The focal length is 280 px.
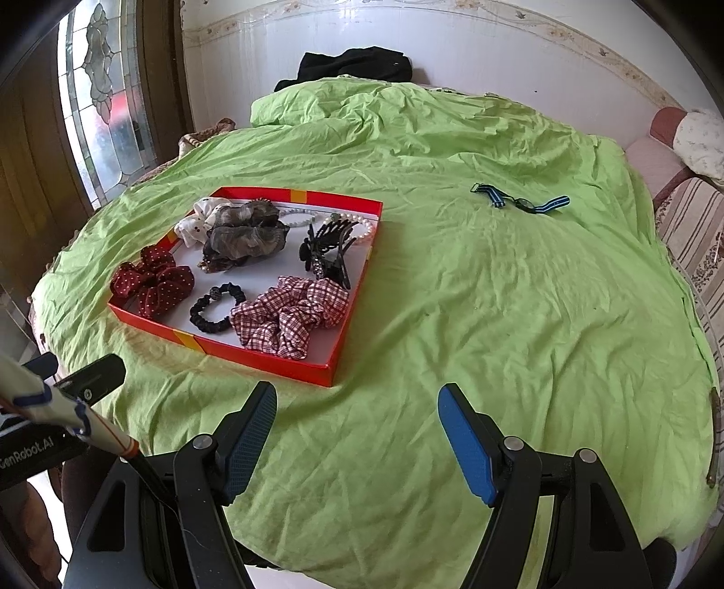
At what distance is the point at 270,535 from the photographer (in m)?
0.14

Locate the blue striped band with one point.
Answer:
(521, 202)

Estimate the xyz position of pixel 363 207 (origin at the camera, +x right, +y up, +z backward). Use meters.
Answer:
(0.008, 0.147, -0.368)

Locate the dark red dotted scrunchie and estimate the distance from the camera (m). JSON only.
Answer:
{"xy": [154, 283], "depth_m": 0.235}

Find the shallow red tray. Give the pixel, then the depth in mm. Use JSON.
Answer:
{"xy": [253, 356], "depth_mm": 196}

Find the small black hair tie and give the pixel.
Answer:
(216, 307)

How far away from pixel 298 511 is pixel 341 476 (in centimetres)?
4.0

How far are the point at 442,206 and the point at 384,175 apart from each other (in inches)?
5.51

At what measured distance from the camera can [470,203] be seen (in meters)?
0.42

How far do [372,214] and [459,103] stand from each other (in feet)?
1.38

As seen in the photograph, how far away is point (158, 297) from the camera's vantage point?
224 millimetres

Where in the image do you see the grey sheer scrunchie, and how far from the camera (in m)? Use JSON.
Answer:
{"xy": [245, 240], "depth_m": 0.246}

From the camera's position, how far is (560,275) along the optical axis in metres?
0.32

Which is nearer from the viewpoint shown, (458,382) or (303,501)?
(303,501)

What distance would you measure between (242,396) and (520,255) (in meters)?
0.38

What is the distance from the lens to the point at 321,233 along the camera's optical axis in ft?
0.90

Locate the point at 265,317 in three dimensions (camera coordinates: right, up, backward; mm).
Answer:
(-73, -4, -214)

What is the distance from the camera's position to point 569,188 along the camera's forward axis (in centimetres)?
44.8

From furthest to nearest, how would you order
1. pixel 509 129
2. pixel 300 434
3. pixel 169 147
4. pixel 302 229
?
pixel 169 147, pixel 509 129, pixel 302 229, pixel 300 434

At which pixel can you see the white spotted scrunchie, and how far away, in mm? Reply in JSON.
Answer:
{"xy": [195, 224], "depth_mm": 280}

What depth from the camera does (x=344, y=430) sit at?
185 millimetres

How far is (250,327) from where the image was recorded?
0.695ft

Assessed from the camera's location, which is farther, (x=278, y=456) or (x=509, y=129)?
(x=509, y=129)
